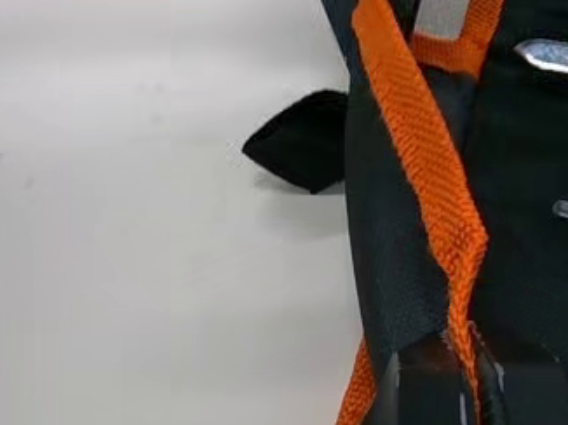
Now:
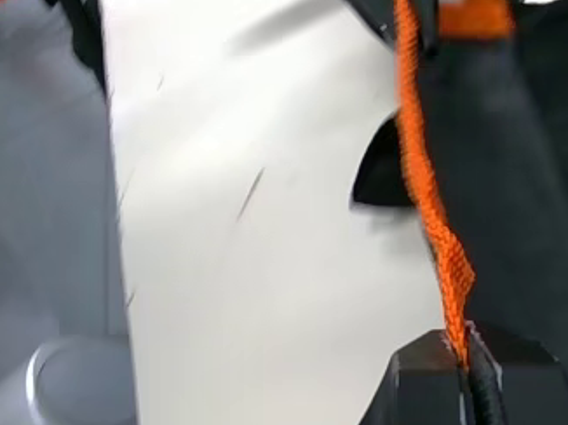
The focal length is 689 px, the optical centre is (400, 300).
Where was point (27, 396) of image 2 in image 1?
out of view
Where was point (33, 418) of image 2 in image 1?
out of view
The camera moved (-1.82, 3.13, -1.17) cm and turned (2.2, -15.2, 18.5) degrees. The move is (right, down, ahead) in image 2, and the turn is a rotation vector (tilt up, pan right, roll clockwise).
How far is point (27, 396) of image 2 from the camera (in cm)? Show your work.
In image 1: out of view, so can't triangulate
Estimated depth ≈ 32.1 cm
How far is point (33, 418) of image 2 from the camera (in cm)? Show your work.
In image 1: out of view, so can't triangulate
Estimated depth ≈ 31.5 cm
